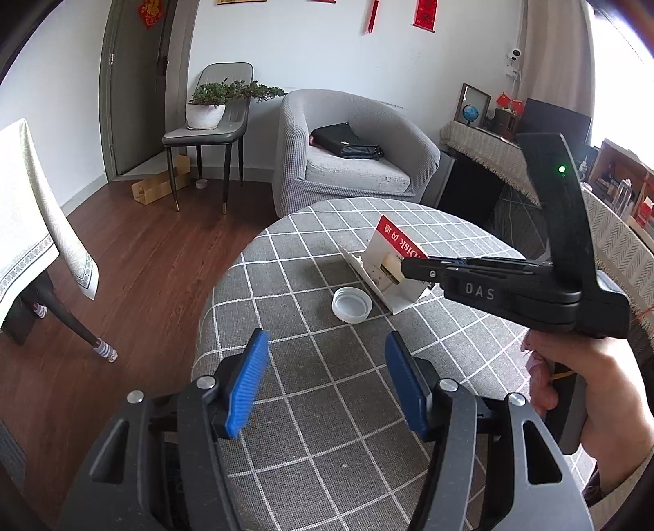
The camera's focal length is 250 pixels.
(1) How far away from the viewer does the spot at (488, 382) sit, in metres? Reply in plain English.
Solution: Its depth is about 0.158 m.
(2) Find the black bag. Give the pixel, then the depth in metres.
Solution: (348, 141), 1.127 m
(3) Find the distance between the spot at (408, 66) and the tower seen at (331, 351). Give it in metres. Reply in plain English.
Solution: I'd need a view that shows the tower, and this one doesn't.
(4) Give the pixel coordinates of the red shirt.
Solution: I'd need a view that shows the red shirt, and this one doesn't.
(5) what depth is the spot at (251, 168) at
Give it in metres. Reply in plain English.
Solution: Approximately 1.513 m.
